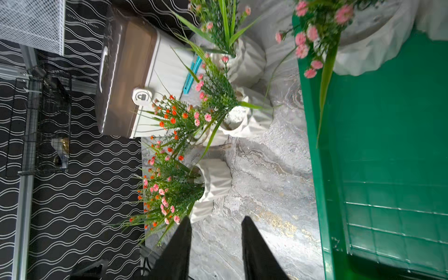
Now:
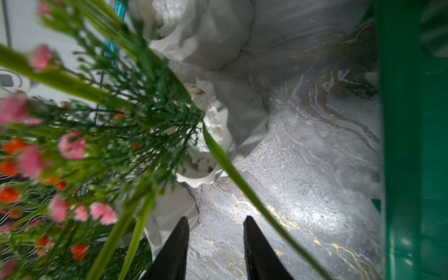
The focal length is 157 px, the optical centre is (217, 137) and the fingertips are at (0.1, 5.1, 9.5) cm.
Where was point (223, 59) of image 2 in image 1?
[251, 83]
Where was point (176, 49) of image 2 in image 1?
[229, 77]
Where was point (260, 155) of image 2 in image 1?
[269, 132]
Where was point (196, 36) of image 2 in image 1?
[237, 72]
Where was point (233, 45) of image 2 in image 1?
[256, 77]
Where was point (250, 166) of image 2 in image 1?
[264, 140]
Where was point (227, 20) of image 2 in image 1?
[251, 66]
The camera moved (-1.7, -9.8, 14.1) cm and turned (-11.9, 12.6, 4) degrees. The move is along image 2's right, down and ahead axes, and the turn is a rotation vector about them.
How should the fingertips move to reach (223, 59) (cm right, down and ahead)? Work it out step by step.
Match in image 1: (251, 83)
Lens distortion: small, but non-square pixels can throw off triangulation
Depth by eye: about 16.3 cm
Right of the camera: about 0.6 cm
Down from the camera: about -7.5 cm
From the fingertips = (right, down, depth) - fingertips = (0.6, -7.5, 16.3) - (0.1, 5.1, 9.5) = (0.5, -12.6, 6.8) cm
Would closing now pinch that exact spot? no
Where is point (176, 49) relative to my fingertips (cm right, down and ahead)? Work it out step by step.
Match in image 1: (229, 77)
Lens distortion: small, but non-square pixels can throw off triangulation
Depth by eye: about 12.5 cm
Right of the camera: about -3.3 cm
Down from the camera: about -6.6 cm
From the fingertips = (right, down, depth) - fingertips = (-3.3, -6.6, 12.5) - (0.1, 5.1, 9.5) = (-3.4, -11.7, 3.0) cm
Would closing now pinch that exact spot? no
